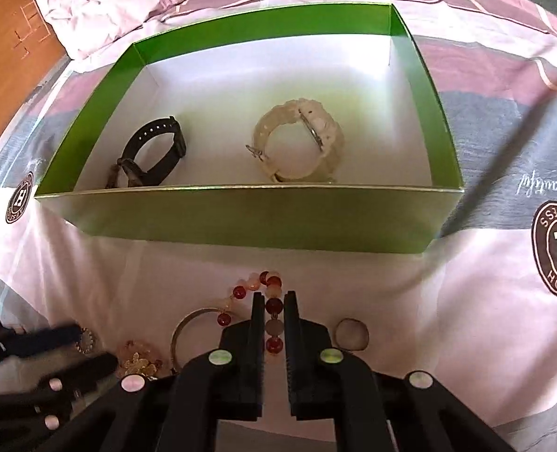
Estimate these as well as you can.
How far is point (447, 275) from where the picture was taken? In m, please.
0.152 m
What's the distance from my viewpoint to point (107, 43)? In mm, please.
458 mm
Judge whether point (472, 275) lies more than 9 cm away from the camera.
yes
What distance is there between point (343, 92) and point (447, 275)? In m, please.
0.179 m
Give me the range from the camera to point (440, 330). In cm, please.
14.1 cm
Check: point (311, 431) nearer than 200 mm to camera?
yes
